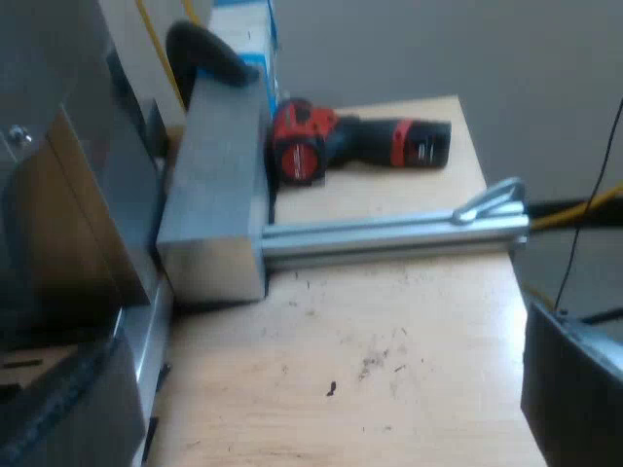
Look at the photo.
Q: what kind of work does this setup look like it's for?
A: some kind of workshop or assembly job
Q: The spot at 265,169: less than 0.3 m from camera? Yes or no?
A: no
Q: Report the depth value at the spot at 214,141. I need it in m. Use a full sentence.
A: The camera's distance to the spot at 214,141 comes out to 0.584 m.
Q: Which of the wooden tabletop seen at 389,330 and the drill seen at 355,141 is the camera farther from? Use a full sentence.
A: Between the wooden tabletop seen at 389,330 and the drill seen at 355,141, the more distant from the lens is the drill.
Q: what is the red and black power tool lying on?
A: the light wooden surface
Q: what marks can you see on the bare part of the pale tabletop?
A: there are a few small dark smudges and specks on it.
